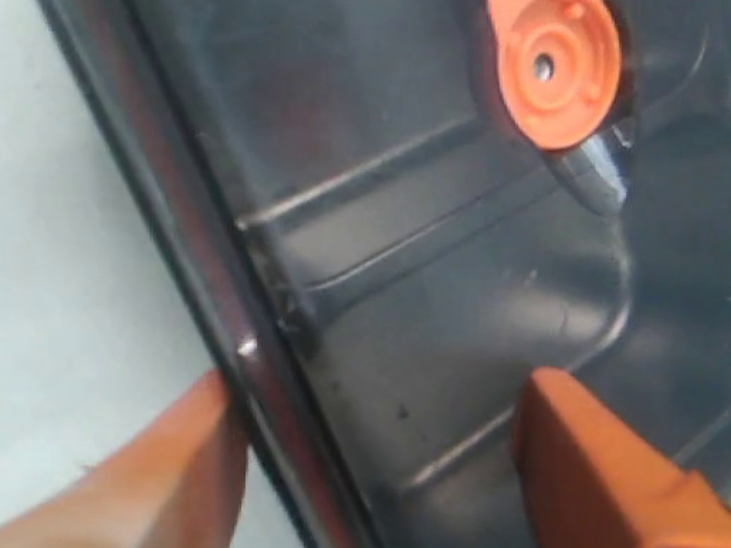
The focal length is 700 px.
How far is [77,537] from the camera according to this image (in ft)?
0.23

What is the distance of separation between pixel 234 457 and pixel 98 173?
8.6cm

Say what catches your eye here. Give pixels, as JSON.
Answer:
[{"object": "lid", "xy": [412, 209]}]

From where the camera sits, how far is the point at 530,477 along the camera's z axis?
4.47 inches

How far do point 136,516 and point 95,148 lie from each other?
109mm

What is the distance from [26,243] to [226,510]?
0.285 ft

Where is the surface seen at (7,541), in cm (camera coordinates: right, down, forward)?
(-3.4, 2.5, 7.0)

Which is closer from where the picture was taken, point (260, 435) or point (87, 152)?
point (260, 435)

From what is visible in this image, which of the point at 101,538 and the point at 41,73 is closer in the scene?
the point at 101,538

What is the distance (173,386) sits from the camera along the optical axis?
17.5cm

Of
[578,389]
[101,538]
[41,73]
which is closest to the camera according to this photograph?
[101,538]

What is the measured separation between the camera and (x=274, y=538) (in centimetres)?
19.1

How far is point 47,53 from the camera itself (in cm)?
15.6

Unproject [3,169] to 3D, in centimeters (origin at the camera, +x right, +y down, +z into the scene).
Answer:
(-7.9, -2.3, 15.6)

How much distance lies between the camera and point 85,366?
167 millimetres

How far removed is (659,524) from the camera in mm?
75

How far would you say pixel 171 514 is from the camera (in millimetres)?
81

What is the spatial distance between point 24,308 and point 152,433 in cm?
8.4
